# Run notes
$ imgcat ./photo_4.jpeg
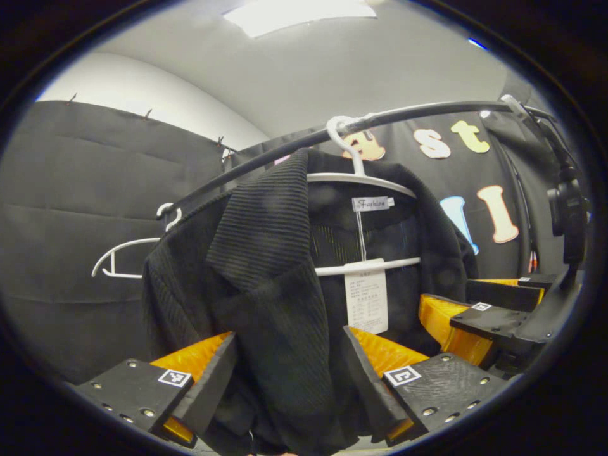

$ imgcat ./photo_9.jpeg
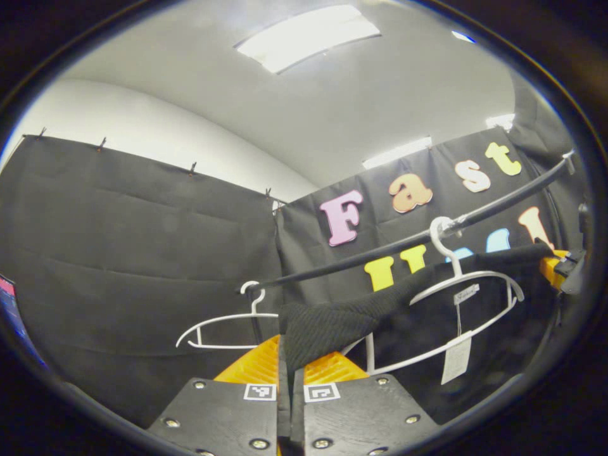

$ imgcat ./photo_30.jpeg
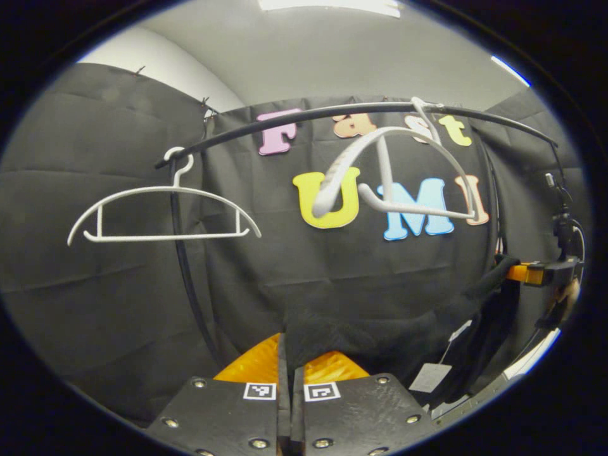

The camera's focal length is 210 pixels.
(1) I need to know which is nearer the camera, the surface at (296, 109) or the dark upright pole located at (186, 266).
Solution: the dark upright pole located at (186, 266)
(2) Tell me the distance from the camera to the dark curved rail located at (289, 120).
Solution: 27.0cm
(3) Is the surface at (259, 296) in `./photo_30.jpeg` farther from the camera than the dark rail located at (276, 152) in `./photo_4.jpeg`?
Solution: yes
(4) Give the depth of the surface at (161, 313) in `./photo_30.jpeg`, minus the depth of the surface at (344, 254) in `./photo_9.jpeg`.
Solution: -55.1cm
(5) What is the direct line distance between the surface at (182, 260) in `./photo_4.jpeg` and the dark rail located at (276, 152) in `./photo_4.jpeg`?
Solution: 21.1cm
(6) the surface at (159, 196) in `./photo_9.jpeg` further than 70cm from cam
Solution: yes
